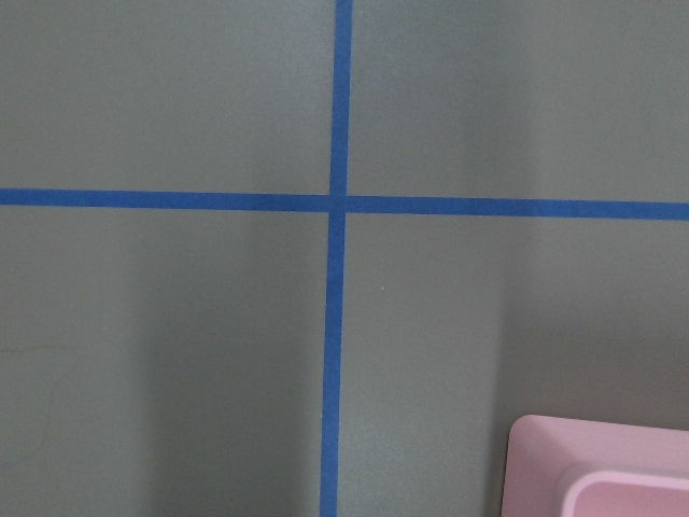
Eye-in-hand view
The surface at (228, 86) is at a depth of 29 centimetres.
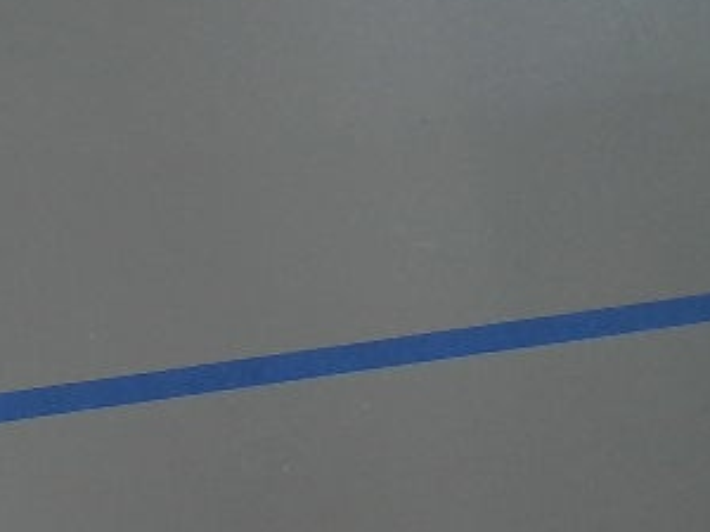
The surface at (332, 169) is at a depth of 40 centimetres.
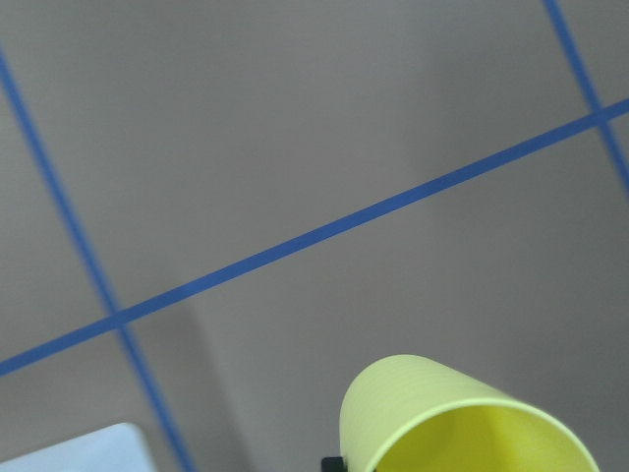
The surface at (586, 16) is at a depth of 34 centimetres.
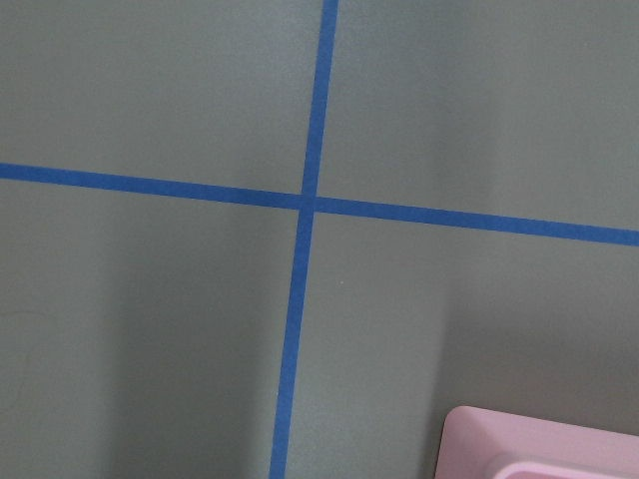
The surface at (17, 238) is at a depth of 30 centimetres.
